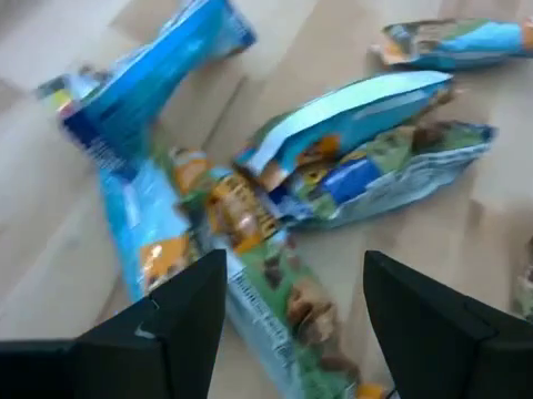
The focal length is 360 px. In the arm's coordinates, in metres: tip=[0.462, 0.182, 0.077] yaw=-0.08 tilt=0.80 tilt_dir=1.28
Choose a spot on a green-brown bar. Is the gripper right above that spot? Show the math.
Green-brown bar: pixel (287, 294)
Spot straight below the gripper: (270, 288)
Gap right in the image ≈ 0.007 m
Gap up in the image ≈ -0.001 m
Image right, in the arm's axes = (cos(yaw), sin(yaw)) = (cos(-0.08), sin(-0.08)) = (0.997, -0.080)
Image up, in the arm's axes = (-sin(yaw), cos(yaw)) = (0.080, 0.997)
Move = gap right · image right + gap up · image up = 0.007 · (0.997, -0.080) + (-0.001) · (0.080, 0.997) = (0.007, -0.002) m
New position = tip + move = (0.462, 0.182) + (0.007, -0.002) = (0.469, 0.180) m
Distance to move = √(0.007² + (-0.002)²) = 0.007 m
Lined up (within 0.02 m)? 0.007 < 0.02, so yes
